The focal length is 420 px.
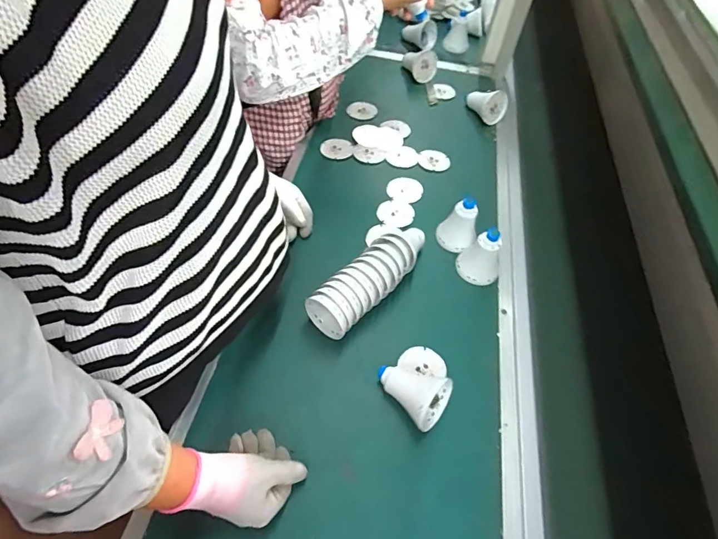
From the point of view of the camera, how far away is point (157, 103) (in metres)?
0.259

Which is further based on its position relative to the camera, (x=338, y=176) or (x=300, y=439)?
(x=338, y=176)

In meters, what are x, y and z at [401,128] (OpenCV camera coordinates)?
(0.085, -0.285, 0.857)

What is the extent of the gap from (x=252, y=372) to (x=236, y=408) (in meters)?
0.049

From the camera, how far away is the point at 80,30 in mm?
217

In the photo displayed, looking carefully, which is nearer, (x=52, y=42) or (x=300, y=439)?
(x=52, y=42)

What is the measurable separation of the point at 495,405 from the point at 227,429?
327mm

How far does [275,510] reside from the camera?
1.389 ft

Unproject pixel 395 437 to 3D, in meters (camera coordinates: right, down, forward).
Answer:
(0.044, 0.200, 0.504)

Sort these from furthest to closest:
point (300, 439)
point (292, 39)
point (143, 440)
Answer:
1. point (292, 39)
2. point (300, 439)
3. point (143, 440)

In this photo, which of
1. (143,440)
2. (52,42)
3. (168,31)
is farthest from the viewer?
(143,440)

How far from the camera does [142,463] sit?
1.035 ft

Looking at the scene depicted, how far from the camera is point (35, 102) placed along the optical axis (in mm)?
214

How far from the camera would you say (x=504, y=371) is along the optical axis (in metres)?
0.560

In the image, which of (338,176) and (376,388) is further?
(338,176)

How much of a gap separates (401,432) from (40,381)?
0.372 metres

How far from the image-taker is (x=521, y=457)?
0.493m

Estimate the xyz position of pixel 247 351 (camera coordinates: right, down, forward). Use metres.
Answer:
(-0.147, 0.108, 0.558)

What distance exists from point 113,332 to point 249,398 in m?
0.212

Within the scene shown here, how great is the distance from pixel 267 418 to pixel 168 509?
16.2 centimetres

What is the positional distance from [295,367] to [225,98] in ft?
1.132

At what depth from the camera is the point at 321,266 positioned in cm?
64.5

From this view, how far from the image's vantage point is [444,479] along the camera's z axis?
480 mm
